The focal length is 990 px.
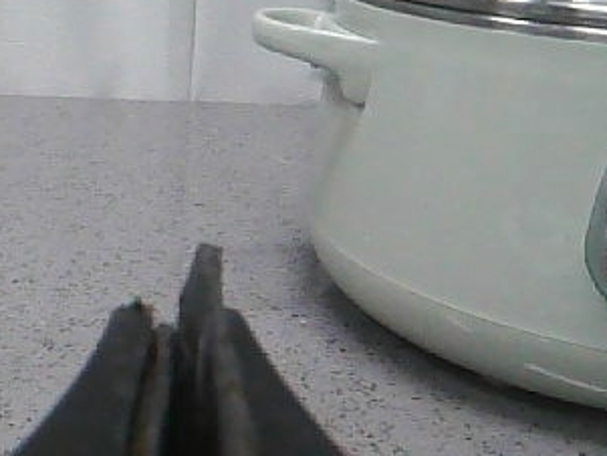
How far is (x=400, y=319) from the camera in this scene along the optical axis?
36.5cm

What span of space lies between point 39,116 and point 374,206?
41.4cm

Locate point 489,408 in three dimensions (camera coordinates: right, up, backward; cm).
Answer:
(6.2, -6.1, -35.5)

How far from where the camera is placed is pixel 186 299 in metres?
0.145

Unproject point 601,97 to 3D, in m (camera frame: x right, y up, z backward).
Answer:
(0.088, 0.039, -0.305)

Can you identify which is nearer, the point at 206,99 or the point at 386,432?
the point at 386,432

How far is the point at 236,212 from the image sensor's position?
53.2 cm

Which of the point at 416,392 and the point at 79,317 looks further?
the point at 79,317

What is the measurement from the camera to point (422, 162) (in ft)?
1.126

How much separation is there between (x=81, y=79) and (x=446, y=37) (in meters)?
0.502

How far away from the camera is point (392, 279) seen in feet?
1.181

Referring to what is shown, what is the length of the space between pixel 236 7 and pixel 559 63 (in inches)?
19.39

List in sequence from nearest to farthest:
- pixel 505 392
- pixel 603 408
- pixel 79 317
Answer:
pixel 603 408
pixel 505 392
pixel 79 317

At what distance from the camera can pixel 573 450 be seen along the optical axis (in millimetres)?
335

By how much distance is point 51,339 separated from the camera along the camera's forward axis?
1.225ft

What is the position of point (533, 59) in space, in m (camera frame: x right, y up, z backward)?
(0.070, 0.052, -0.312)

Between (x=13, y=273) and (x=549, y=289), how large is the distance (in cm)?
23.0

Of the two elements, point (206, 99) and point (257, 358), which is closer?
point (257, 358)

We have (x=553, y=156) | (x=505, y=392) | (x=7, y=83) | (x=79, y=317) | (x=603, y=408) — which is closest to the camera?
(x=553, y=156)

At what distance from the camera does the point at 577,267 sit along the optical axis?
0.320m

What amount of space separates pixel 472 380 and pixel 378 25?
0.133 metres

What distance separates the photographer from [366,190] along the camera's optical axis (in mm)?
367

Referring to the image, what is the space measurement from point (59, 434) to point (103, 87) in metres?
0.717
